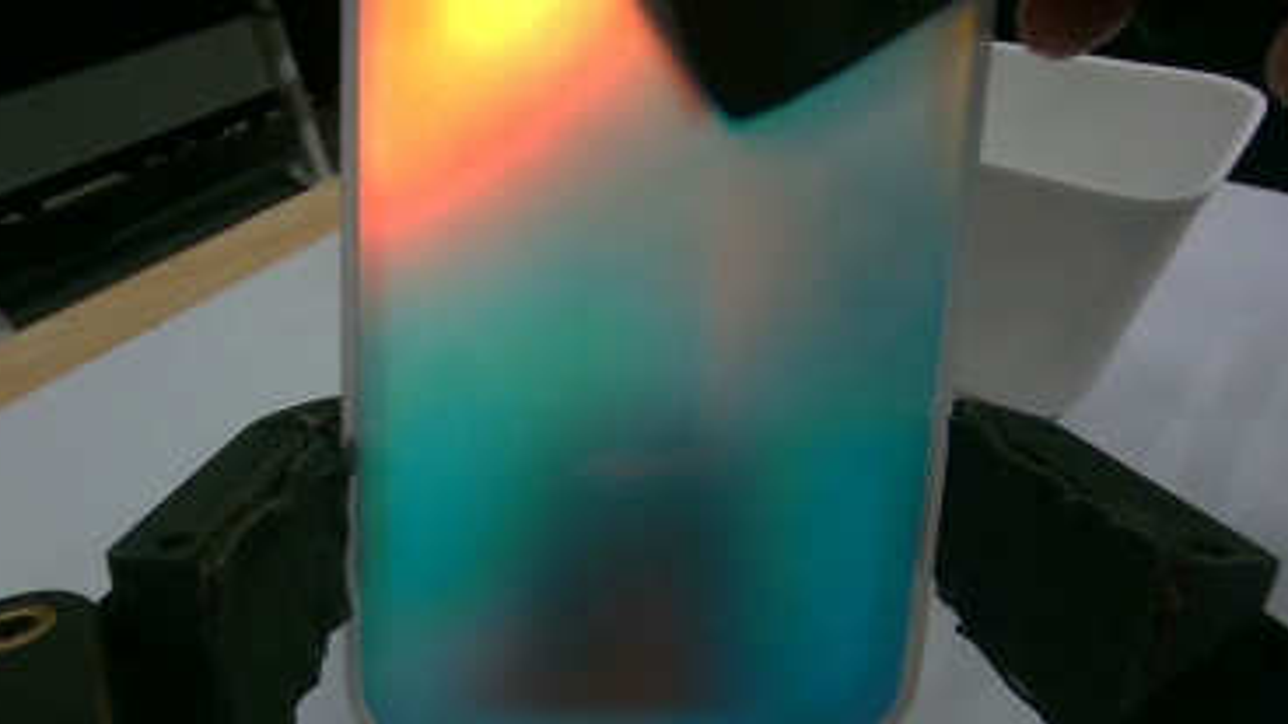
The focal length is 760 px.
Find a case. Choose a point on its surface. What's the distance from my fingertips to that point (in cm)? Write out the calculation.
Where the fingertips would meet: at (639, 471), depth ≈ 11.4 cm
Case: at (656, 403), depth ≈ 9.1 cm
Ahead = object depth - fingertip depth = 9.1 - 11.4 = -2.3 cm
Right of the fingertips ≈ 0.0 cm
Down from the fingertips ≈ -0.9 cm
Distance = sqrt(ahead^2 + right^2 + down^2) = sqrt((-2.3)^2 + 0.0^2 + (-0.9)^2) = 2.5 cm
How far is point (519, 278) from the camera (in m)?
0.087
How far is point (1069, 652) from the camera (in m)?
0.073
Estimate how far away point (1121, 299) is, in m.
0.233
